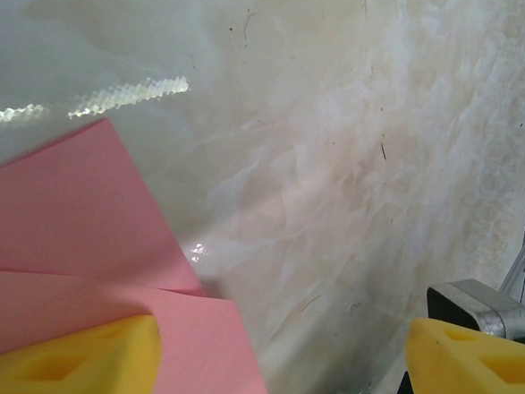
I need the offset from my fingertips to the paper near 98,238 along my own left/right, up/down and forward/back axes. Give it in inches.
left 1.7 in, up 1.2 in, back 0.1 in
